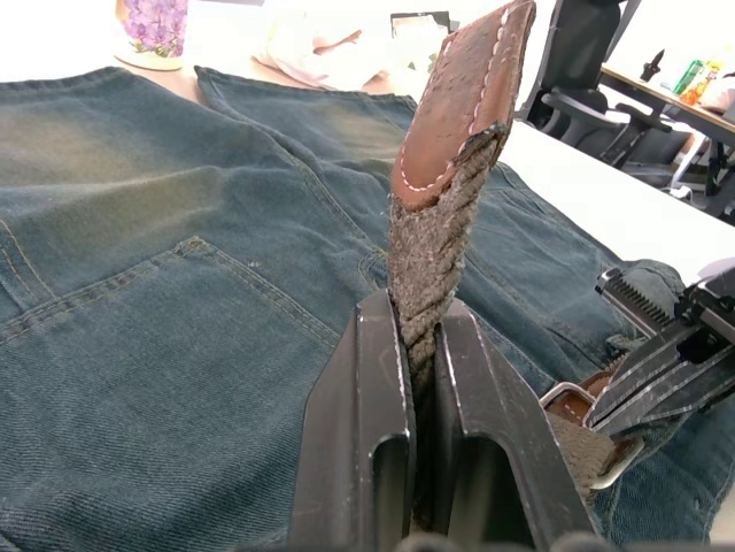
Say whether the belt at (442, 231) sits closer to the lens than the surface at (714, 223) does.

Yes.

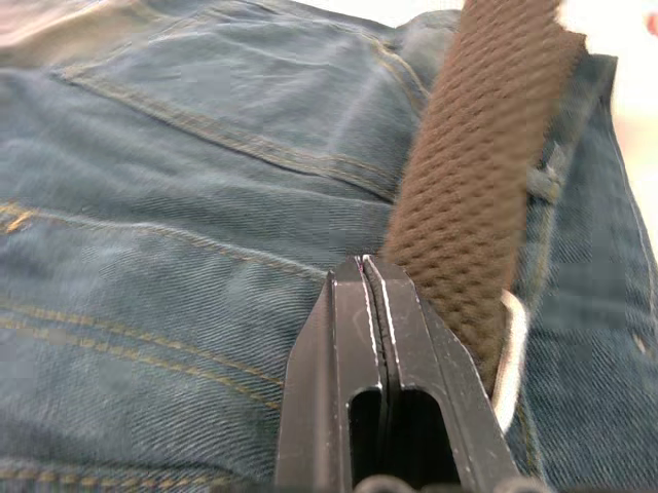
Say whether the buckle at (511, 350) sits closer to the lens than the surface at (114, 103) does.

Yes.

